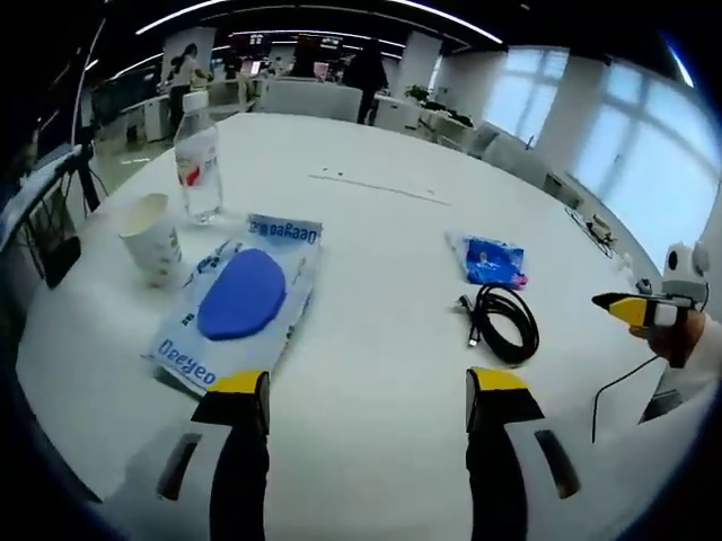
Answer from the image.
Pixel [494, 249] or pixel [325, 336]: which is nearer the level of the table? Pixel [325, 336].
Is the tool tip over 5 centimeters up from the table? Yes.
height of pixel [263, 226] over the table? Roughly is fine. 2 centimeters.
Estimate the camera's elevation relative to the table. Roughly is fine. 20 centimeters.
